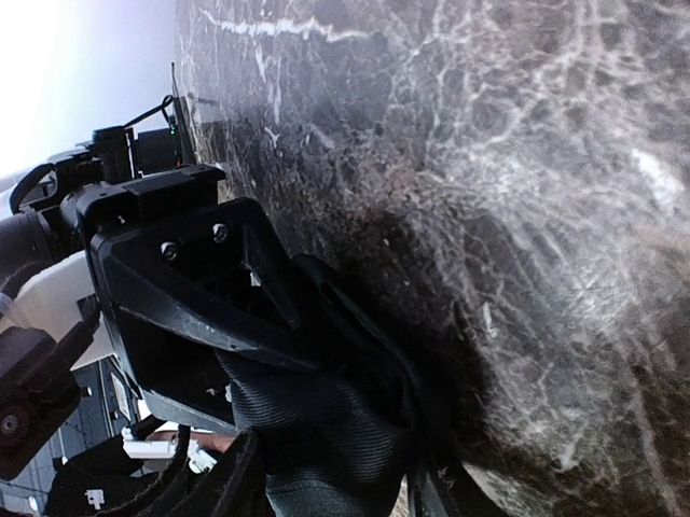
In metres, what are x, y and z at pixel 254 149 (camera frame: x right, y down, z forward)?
(-0.040, -0.056, 0.179)

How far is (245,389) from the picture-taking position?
0.310 feet

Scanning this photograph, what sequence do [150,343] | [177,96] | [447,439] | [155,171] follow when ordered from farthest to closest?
[177,96]
[155,171]
[150,343]
[447,439]

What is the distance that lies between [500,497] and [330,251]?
0.294ft

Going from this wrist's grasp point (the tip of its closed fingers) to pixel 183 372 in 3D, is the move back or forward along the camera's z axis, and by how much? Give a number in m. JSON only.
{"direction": "forward", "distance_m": 0.044}

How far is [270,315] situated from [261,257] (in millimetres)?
22

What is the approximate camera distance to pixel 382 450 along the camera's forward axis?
7.7 centimetres

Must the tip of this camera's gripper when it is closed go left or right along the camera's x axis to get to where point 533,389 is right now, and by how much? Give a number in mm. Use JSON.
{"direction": "right", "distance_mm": 36}

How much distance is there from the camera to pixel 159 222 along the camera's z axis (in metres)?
0.12

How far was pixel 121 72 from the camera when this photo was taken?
0.51 m

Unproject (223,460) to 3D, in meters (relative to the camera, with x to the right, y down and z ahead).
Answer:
(-0.026, 0.046, 0.074)

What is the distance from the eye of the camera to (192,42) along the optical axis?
313 mm

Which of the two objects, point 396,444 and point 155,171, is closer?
point 396,444

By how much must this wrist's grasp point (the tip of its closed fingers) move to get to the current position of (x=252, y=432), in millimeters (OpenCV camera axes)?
(-22, -7, -6)

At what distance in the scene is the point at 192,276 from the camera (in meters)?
0.12

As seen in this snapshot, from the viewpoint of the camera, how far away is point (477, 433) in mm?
73

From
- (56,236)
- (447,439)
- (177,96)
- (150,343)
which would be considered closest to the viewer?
(447,439)

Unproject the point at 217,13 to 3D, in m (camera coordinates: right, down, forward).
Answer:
(-0.080, -0.167, 0.204)

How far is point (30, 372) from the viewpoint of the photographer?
3.45 inches

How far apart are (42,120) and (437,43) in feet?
2.40

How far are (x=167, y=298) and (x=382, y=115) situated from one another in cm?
7.6

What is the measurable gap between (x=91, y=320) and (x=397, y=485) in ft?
0.41

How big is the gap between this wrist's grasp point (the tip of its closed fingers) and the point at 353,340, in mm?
31

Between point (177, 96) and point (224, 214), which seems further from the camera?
point (177, 96)

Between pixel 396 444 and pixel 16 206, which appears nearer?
pixel 396 444

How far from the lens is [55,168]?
0.636ft
